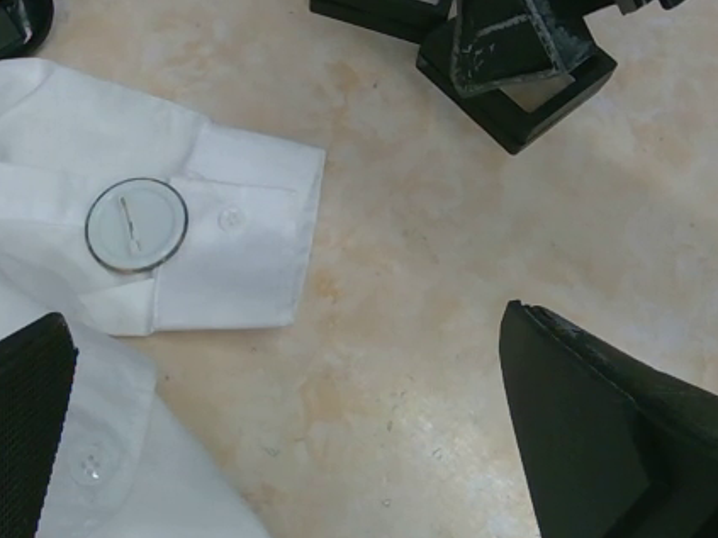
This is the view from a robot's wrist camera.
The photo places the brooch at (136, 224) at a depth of 0.299 m.
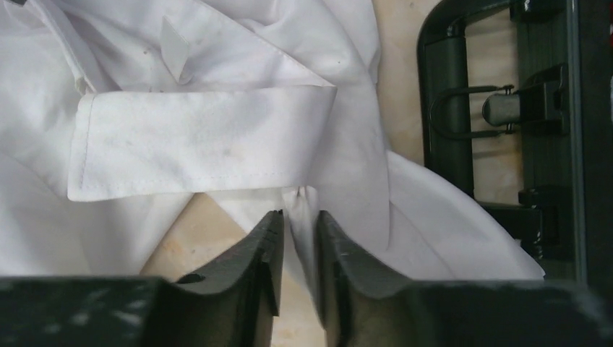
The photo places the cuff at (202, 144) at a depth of 0.138 m.
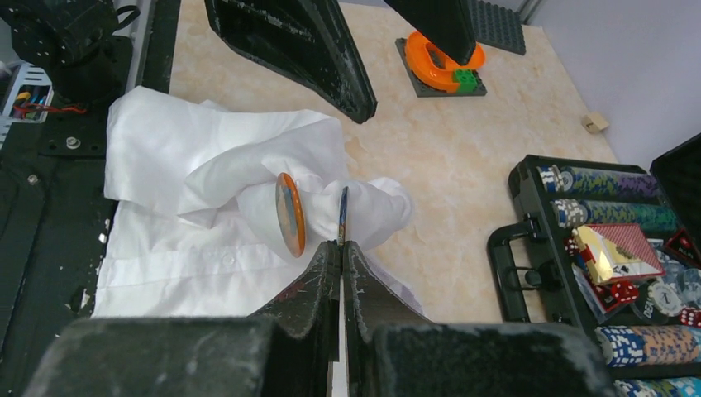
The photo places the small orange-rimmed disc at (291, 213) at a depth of 0.175 m.
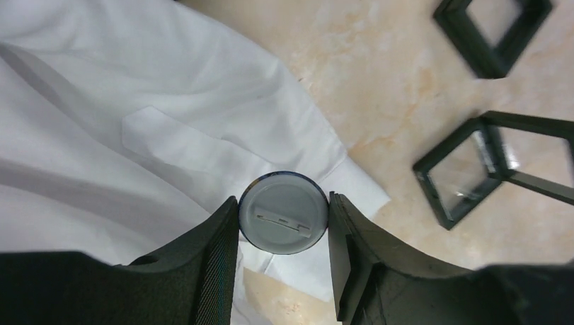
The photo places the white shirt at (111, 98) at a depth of 0.159 m.
